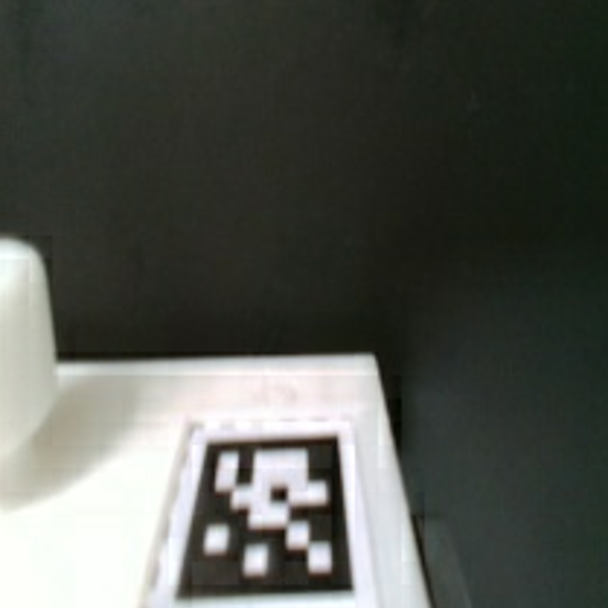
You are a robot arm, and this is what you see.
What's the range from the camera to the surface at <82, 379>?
Approximately 89 mm.

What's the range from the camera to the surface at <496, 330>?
Approximately 93 mm.

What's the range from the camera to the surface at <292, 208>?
Approximately 89 mm.

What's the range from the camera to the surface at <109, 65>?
Approximately 85 mm.

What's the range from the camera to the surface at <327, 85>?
Approximately 85 mm.

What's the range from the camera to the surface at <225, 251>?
Approximately 90 mm.

